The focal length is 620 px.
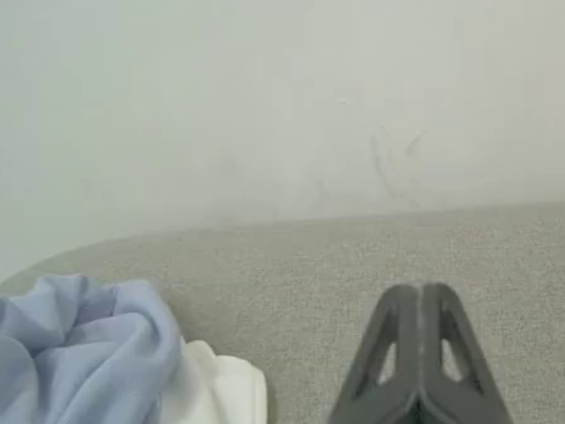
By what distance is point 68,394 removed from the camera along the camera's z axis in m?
0.26

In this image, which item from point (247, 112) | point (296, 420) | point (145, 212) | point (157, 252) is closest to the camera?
point (296, 420)

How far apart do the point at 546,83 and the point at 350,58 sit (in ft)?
0.58

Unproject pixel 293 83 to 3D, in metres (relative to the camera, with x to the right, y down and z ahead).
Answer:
(0.010, -0.114, 0.567)

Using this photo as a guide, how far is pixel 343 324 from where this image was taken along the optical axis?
1.141 ft

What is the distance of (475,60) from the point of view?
0.53 meters

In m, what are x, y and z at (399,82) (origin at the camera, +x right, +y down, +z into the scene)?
(0.101, -0.116, 0.550)

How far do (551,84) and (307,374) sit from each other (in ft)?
1.20

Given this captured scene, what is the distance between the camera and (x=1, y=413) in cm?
25.2

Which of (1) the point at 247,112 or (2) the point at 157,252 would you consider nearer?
(2) the point at 157,252

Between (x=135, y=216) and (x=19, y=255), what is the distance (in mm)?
136

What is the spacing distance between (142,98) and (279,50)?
0.433ft

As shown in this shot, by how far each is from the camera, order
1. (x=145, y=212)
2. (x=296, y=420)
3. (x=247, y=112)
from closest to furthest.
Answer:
(x=296, y=420)
(x=247, y=112)
(x=145, y=212)

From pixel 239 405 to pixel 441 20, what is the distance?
0.36 meters

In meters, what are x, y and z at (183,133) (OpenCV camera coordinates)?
(-0.088, -0.072, 0.611)

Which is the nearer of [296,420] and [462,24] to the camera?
[296,420]

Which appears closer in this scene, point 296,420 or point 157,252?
point 296,420

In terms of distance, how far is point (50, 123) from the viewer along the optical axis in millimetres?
625

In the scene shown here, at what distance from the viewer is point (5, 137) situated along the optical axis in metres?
0.64

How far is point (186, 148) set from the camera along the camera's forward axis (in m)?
0.62

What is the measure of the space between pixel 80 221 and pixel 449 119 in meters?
0.38

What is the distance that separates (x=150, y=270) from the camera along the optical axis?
0.46m

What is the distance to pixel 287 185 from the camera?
62.5 cm
